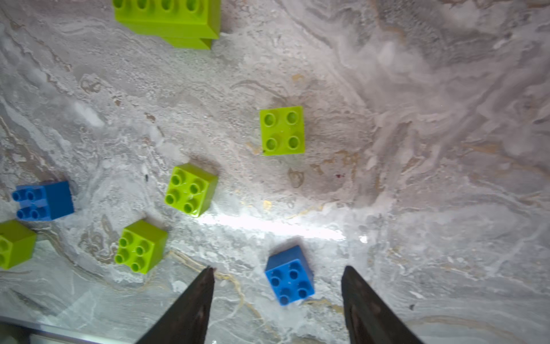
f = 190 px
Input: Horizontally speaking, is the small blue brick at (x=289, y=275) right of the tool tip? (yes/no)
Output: yes
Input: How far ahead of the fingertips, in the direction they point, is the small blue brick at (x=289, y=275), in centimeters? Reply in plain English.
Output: Ignoring sideways offset, the small blue brick at (x=289, y=275) is ahead of the fingertips along the gripper's axis by 3.9 centimeters.
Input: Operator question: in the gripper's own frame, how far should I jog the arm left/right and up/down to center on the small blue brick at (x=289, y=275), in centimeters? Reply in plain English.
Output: The alignment correction needed for the small blue brick at (x=289, y=275) in the gripper's own frame is 1.1 centimeters right and 5.1 centimeters down.
